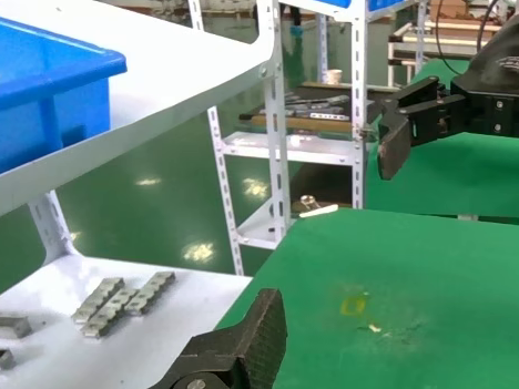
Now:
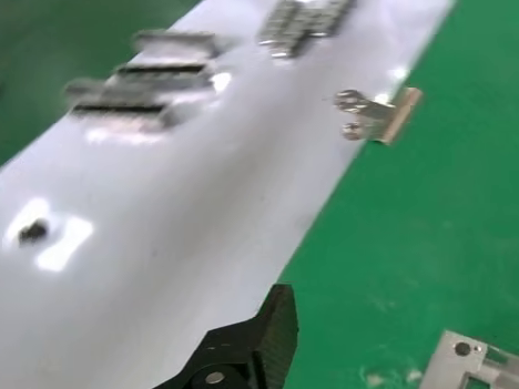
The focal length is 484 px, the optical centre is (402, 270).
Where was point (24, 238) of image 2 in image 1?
out of view
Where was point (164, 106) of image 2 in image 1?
out of view
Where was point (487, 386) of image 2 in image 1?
out of view
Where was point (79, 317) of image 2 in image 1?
out of view
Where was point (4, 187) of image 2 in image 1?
out of view
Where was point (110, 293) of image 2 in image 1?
out of view
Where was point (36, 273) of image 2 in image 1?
out of view
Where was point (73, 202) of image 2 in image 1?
out of view
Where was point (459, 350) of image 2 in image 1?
out of view
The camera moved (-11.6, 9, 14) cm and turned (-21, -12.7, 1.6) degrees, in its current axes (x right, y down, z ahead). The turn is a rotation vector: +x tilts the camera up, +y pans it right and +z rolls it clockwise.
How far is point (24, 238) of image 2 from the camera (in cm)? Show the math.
Match in image 1: out of view, so can't triangulate
Depth ≈ 38.5 cm
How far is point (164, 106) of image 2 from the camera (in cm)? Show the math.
Match in image 1: out of view, so can't triangulate
Depth ≈ 45.3 cm
